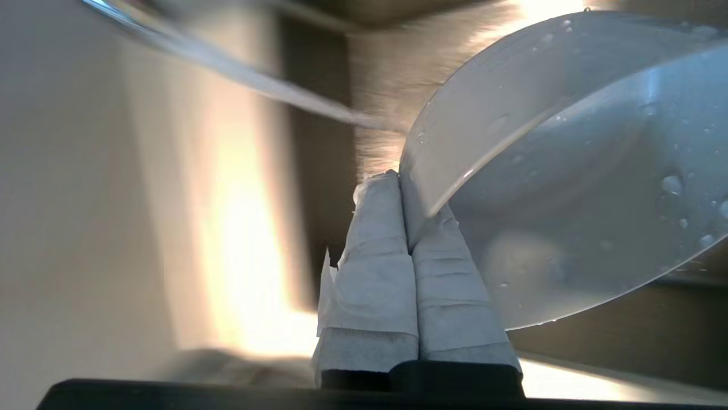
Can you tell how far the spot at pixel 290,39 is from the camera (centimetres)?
50.5 centimetres.

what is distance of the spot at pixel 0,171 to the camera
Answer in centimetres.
38.8 centimetres.

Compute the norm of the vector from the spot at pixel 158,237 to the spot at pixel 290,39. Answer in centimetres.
34.4 centimetres.

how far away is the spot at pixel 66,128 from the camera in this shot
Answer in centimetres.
43.8 centimetres.

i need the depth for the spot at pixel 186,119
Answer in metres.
0.523 metres.

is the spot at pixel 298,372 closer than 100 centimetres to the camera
Yes.

